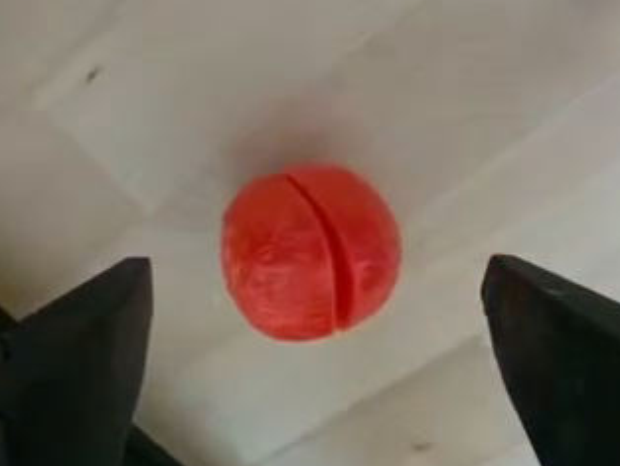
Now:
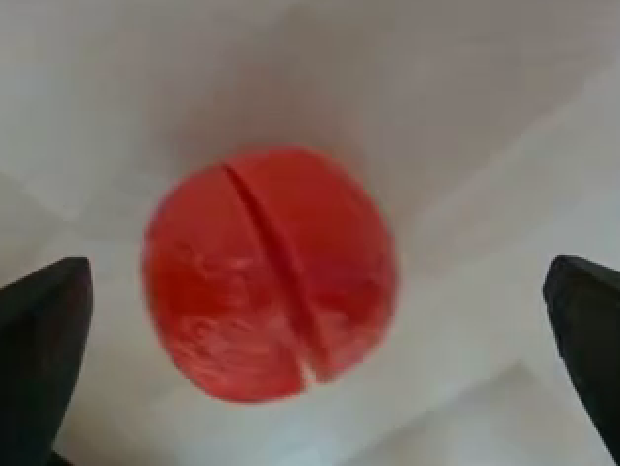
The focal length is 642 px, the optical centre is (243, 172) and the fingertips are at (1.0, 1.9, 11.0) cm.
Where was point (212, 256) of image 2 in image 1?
[280, 233]
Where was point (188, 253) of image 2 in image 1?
[263, 229]
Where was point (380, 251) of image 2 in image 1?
[389, 238]
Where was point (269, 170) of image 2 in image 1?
[316, 179]
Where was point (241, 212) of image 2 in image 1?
[300, 205]
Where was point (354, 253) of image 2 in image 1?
[372, 240]
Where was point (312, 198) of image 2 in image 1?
[347, 200]
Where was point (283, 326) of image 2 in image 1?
[326, 282]
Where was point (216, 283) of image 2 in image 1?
[281, 251]
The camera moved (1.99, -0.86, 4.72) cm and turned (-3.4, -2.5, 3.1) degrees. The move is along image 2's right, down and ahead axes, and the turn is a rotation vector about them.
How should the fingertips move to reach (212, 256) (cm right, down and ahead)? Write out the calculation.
Match in image 1: (280, 233)
Lens distortion: small
Without the rotation = (280, 233) rotated by (3.4, 2.5, -3.1) degrees = (310, 192)
Parallax in x = 310 - 212 = 98 px
Pixels from centre = 310 - 243 = 67 px
Depth = (focal length * move right - pixels from centre * move ahead) / parallax = (642 * 1.99 - 67 * 4.72) / 98 = (1277.58 - 316.24) / 98 = 961.34 / 98 = 9.8 cm
Right of the camera = (x - centre x) * depth / focal length = (212 - 243) * 9.8 / 642 = -0.5 cm
Down from the camera = (y - centre y) * depth / focal length = (256 - 172) * 9.8 / 642 = 1.3 cm
Offset = (right, down, depth) - fingertips = (-0.5, 1.3, 9.8) - (1.0, 1.9, 11.0) = (-1.5, -0.6, -1.2) cm
Between the fingers? yes
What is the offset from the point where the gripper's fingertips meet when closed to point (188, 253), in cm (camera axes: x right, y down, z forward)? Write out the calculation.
Match in image 1: (263, 229)
Lens distortion: small
Without the rotation = (263, 229) rotated by (3.4, 2.5, -3.1) degrees = (293, 189)
Parallax in x = 293 - 188 = 105 px
Pixels from centre = 293 - 243 = 50 px
Depth = (focal length * move right - pixels from centre * move ahead) / parallax = (642 * 1.99 - 50 * 4.72) / 105 = (1277.58 - 236) / 105 = 1041.58 / 105 = 9.9 cm
Right of the camera = (x - centre x) * depth / focal length = (188 - 243) * 9.9 / 642 = -0.8 cm
Down from the camera = (y - centre y) * depth / focal length = (253 - 172) * 9.9 / 642 = 1.2 cm
Offset = (right, down, depth) - fingertips = (-0.8, 1.2, 9.9) - (1.0, 1.9, 11.0) = (-1.8, -0.7, -1.1) cm
Between the fingers? yes
